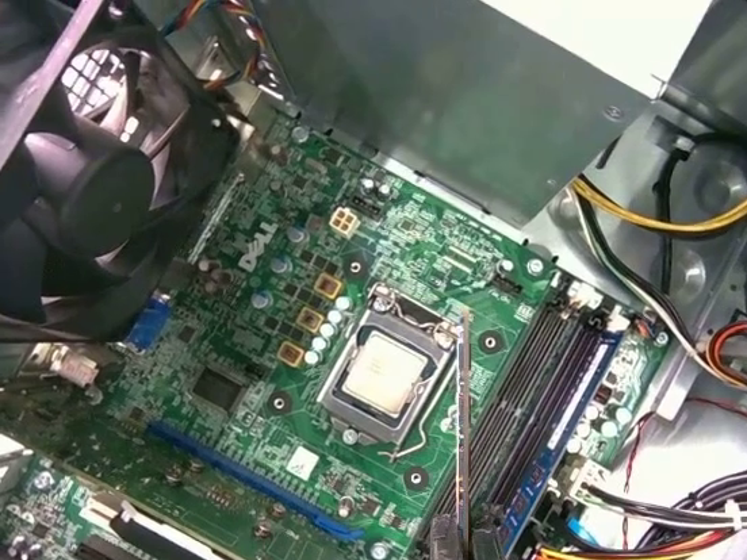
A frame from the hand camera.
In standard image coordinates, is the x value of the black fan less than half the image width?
Yes
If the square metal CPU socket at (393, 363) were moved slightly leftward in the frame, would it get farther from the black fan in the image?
No
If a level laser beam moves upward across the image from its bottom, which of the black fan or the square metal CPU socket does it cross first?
The square metal CPU socket
